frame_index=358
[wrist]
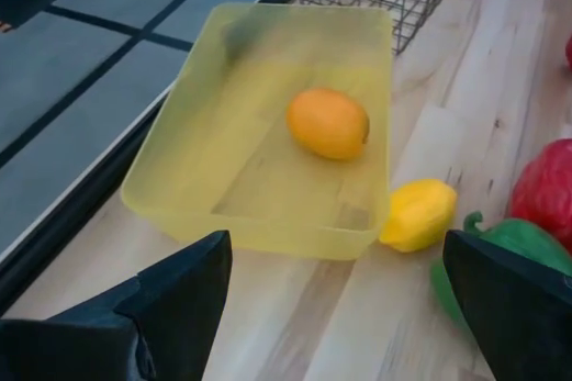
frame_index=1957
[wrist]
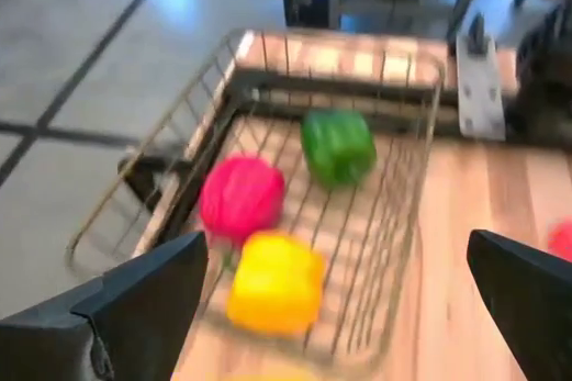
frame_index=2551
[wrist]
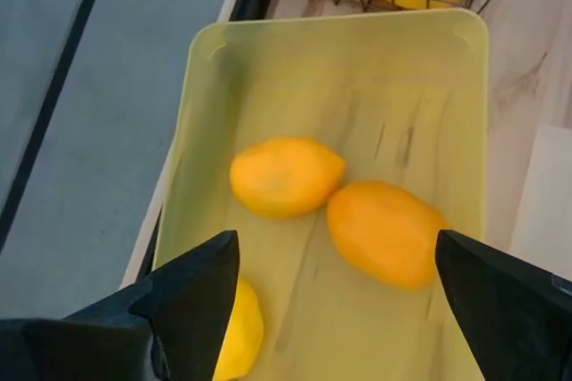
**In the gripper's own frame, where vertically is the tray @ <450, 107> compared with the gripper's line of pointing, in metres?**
That's 0.022 m up, gripper frame.

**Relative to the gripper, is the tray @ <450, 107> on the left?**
No

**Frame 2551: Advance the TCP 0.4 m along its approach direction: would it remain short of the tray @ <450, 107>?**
No

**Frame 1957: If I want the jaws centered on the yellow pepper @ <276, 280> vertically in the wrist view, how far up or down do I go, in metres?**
Shift 0.103 m down to line up.

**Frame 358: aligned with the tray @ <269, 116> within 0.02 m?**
No

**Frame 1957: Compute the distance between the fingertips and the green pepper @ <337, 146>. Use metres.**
About 0.248 m straight-line.

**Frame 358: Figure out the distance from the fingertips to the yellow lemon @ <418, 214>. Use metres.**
About 0.161 m from the yellow lemon @ <418, 214>.

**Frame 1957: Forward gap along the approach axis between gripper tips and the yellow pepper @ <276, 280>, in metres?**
About 0.133 m.

